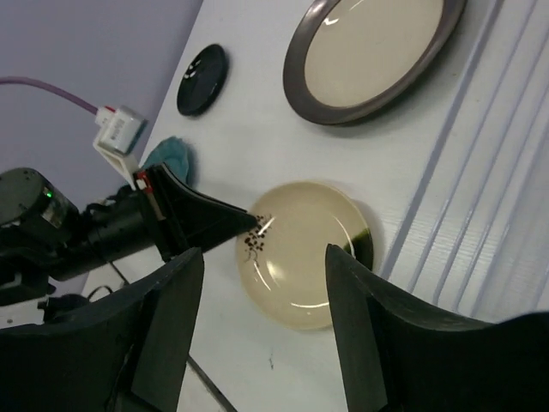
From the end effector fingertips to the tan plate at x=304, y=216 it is 23.1 cm.
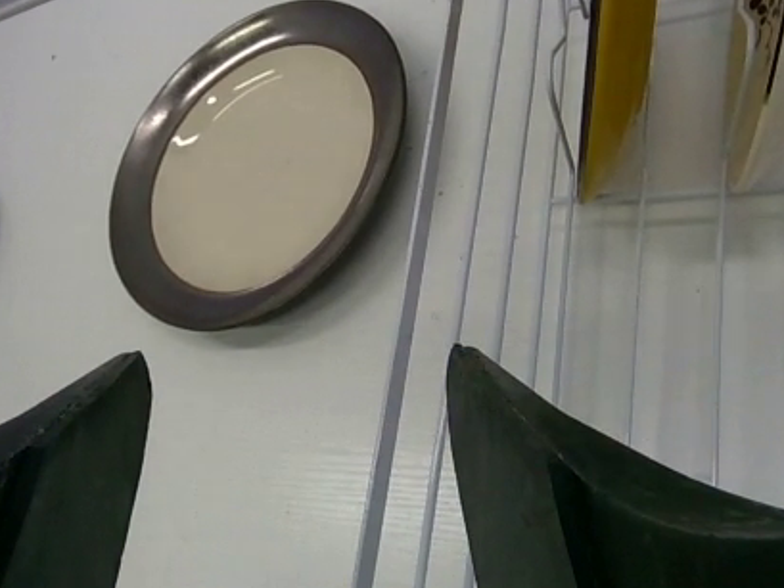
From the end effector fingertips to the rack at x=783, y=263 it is 24.5 cm.
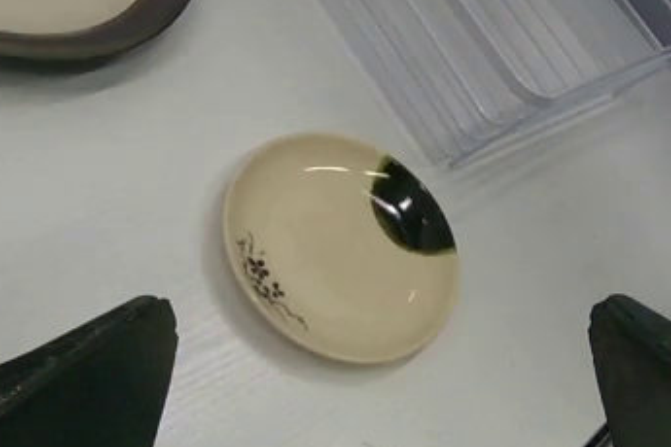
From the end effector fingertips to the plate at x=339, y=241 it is 31.7 cm.
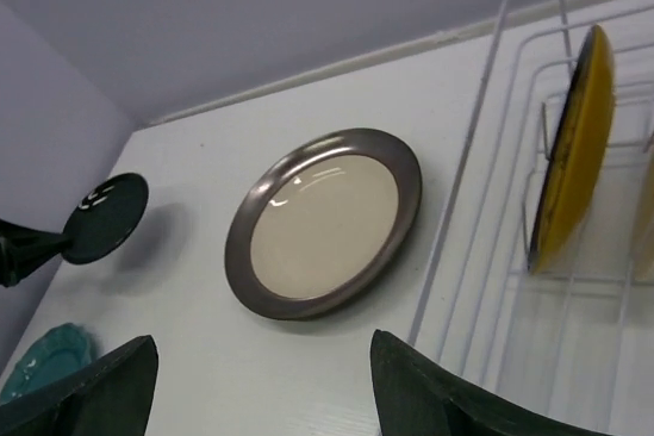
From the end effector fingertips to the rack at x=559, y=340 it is 25.4 cm.
